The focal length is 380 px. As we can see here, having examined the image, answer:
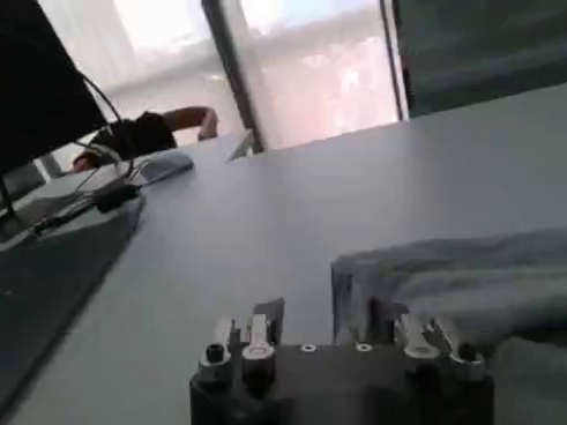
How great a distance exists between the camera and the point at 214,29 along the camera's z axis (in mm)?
1678

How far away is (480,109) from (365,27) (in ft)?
3.898

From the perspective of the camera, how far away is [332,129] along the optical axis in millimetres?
1801

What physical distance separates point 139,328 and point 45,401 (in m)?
0.079

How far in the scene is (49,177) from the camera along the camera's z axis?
226.6cm

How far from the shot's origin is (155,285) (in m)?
0.390

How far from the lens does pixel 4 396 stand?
0.296 m

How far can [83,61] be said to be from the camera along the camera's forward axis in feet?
6.208

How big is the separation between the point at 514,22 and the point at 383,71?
0.544 m

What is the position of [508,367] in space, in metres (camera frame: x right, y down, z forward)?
(0.117, 0.081, 0.188)

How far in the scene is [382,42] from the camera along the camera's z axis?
1.567m

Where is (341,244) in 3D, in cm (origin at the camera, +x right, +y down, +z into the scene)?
(5.3, 2.9, 34.8)

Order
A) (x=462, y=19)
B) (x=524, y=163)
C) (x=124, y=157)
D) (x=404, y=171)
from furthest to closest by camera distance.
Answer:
(x=124, y=157) → (x=462, y=19) → (x=404, y=171) → (x=524, y=163)

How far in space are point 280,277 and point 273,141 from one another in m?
1.610

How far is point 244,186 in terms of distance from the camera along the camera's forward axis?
56.2cm

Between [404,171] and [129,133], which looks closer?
[404,171]

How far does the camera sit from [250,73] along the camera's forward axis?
5.761ft

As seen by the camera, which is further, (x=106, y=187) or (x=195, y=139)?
(x=195, y=139)

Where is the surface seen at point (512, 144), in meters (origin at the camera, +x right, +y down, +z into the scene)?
(0.258, -0.076, 0.413)

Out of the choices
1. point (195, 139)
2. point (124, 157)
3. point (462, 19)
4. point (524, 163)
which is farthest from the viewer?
point (195, 139)

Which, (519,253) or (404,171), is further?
(404,171)

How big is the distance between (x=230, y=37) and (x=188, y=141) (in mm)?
522

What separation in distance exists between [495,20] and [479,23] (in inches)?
1.88
